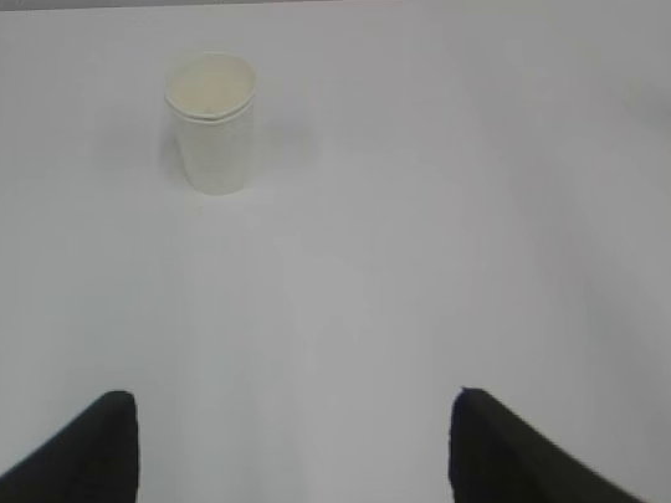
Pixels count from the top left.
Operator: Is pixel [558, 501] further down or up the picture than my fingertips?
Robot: In the picture, pixel [558, 501] appears further down.
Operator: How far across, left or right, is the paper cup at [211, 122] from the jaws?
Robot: 54 millimetres to the left or so.
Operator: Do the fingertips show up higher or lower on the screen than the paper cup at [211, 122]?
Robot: The fingertips are lower in the image.
